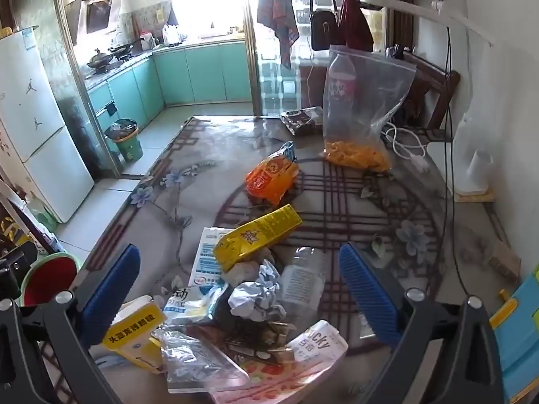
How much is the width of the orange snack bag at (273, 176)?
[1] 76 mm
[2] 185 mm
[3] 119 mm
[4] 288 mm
1
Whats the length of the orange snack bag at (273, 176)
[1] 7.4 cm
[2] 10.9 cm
2
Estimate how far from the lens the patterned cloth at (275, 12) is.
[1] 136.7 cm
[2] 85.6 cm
2
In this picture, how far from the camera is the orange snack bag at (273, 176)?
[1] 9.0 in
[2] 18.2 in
2
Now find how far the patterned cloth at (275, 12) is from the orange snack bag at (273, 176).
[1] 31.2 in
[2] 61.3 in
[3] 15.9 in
1
